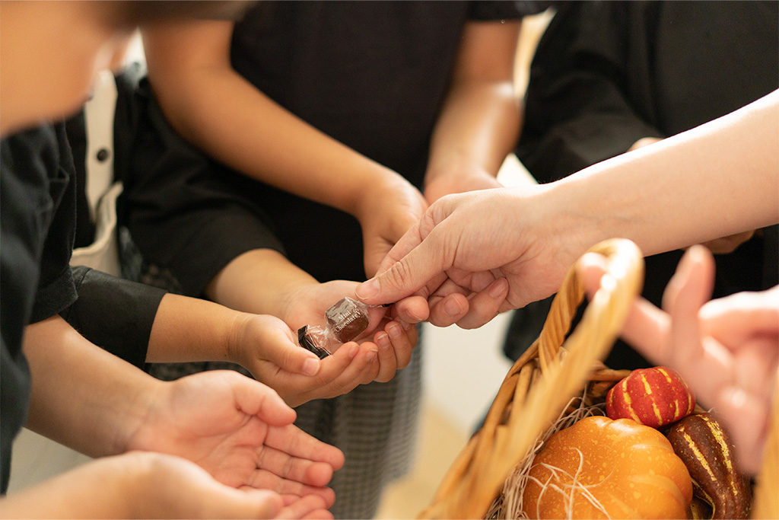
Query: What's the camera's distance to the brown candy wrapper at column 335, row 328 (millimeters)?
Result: 592 mm.
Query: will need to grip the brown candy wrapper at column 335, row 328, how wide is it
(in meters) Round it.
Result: 0.02 m.
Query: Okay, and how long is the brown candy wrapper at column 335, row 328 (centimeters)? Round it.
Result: 4 cm.
